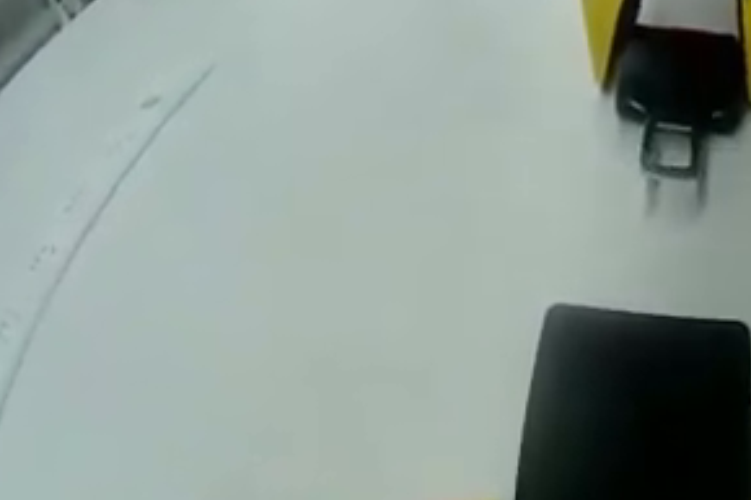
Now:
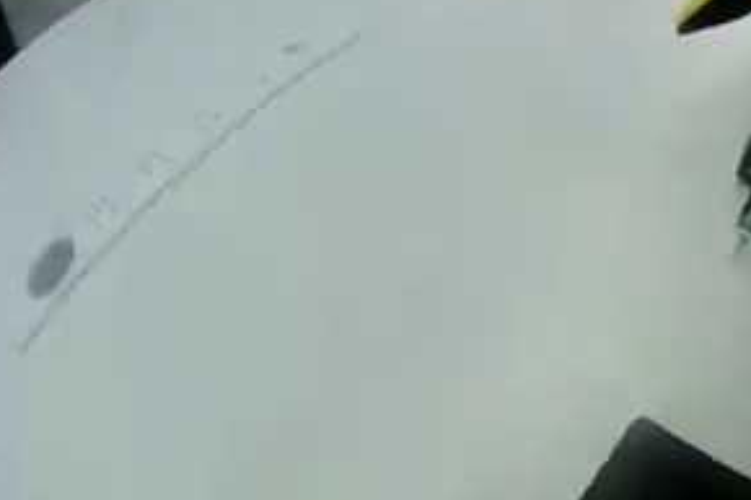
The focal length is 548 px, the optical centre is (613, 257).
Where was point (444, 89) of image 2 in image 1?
[302, 89]
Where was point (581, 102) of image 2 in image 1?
[443, 58]
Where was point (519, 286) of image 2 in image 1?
[426, 247]
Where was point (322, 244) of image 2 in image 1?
[216, 276]
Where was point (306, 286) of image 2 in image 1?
[211, 323]
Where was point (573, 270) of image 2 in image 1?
[479, 214]
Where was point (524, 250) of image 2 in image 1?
[422, 210]
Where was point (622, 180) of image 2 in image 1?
[505, 114]
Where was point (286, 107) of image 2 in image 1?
[152, 161]
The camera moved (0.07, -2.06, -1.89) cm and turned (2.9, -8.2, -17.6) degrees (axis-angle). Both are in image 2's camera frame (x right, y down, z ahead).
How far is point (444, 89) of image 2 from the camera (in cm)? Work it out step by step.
Match in image 1: (302, 89)
Lens distortion: too large to triangulate
Depth by eye ≈ 29.1 cm
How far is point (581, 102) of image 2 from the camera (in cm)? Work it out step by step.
Match in image 1: (443, 58)
Lens distortion: too large to triangulate
Depth by eye ≈ 29.4 cm
